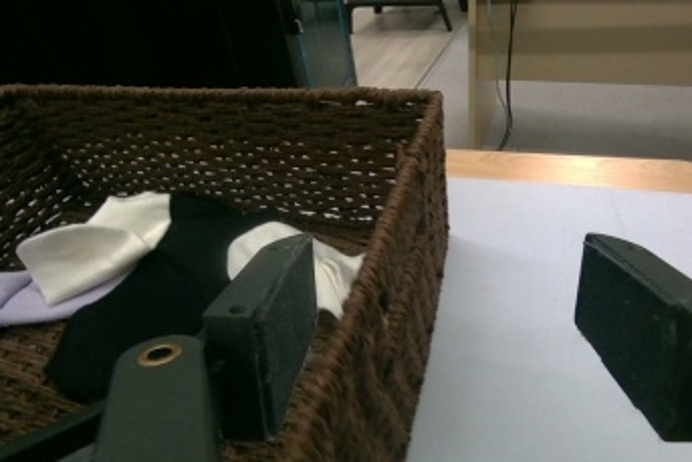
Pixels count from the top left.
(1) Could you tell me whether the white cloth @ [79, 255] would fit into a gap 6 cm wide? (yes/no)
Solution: Yes.
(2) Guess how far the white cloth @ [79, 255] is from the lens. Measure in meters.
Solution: 0.315
